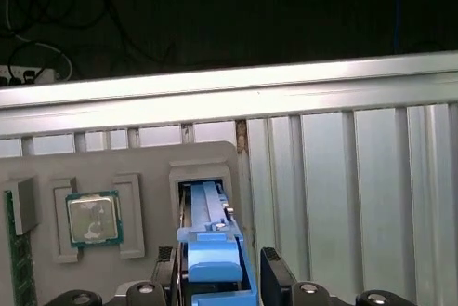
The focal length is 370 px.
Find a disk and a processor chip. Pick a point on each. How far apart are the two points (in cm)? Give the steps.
Disk: at (212, 228), depth ≈ 14.5 cm
Processor chip: at (93, 219), depth ≈ 25.3 cm
Difference across the image ≈ 8.2 cm
Depth difference = 25.3 - 14.5 = 10.8 cm
Straight-line distance = √(difference across the image² + depth difference²) = √(8.2² + 10.8²) = 13.6 cm
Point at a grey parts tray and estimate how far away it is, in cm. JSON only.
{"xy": [41, 172], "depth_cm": 26.2}
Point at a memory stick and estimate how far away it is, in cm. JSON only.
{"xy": [18, 256], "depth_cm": 24.8}
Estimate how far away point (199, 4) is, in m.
1.09
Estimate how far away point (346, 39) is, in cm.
109.7
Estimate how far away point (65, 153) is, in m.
0.27
